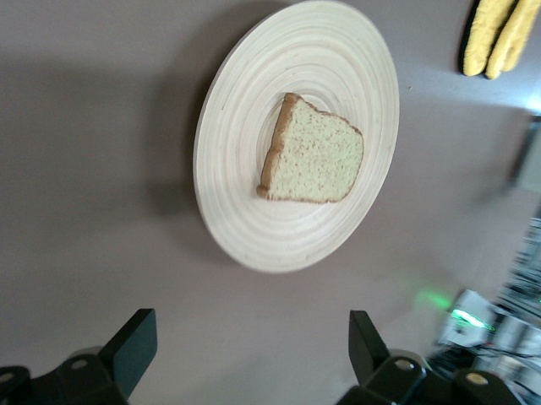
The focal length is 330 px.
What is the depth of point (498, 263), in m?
1.41
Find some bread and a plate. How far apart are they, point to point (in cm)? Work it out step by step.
Bread: at (314, 156), depth ≈ 39.6 cm
Plate: at (319, 51), depth ≈ 35.3 cm
Offset across the image ≈ 10.8 cm
Depth offset = 39.6 − 35.3 = 4.3 cm
Distance = √(offset across the image² + depth offset²) = √(10.8² + 4.3²) = 11.6 cm
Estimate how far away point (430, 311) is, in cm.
101.8
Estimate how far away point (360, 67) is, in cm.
39.2
